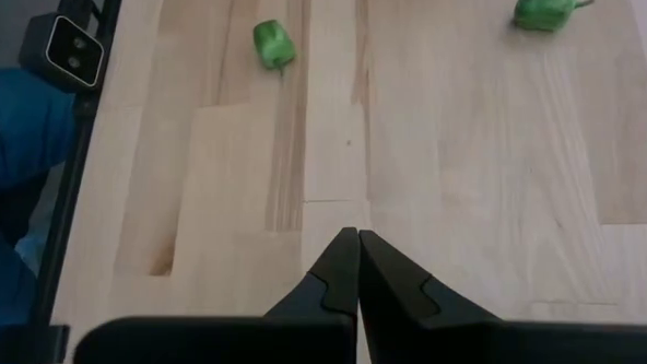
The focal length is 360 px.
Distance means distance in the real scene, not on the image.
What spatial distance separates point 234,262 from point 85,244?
0.401ft

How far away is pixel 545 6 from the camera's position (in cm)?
23.8

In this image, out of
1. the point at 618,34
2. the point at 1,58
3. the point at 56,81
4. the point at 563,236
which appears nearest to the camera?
the point at 563,236

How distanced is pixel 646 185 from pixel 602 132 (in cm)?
4.1

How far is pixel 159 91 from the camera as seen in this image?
0.981 feet

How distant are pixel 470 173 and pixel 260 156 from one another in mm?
149

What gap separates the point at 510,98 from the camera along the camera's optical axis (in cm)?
24.6

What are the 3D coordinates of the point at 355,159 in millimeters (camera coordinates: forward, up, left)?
(254, 16, -23)

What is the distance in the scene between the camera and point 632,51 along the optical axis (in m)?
0.241

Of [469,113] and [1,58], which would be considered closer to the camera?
[469,113]

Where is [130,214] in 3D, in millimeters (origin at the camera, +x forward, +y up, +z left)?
(272, -25, 148)

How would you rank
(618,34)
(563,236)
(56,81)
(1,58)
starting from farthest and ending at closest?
1. (1,58)
2. (56,81)
3. (618,34)
4. (563,236)

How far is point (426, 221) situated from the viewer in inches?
9.20

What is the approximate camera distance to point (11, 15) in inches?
64.38

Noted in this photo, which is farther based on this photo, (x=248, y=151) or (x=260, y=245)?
(x=248, y=151)

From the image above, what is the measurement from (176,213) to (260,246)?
0.235 ft

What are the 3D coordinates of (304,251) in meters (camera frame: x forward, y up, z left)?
(0.242, -0.048, 0.013)

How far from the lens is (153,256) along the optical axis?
25.9 cm

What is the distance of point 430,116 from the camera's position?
25.3 centimetres

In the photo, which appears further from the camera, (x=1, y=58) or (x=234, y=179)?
(x=1, y=58)

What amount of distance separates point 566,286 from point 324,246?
150mm

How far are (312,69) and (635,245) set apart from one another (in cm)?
24.4

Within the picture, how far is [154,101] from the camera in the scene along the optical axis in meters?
0.297
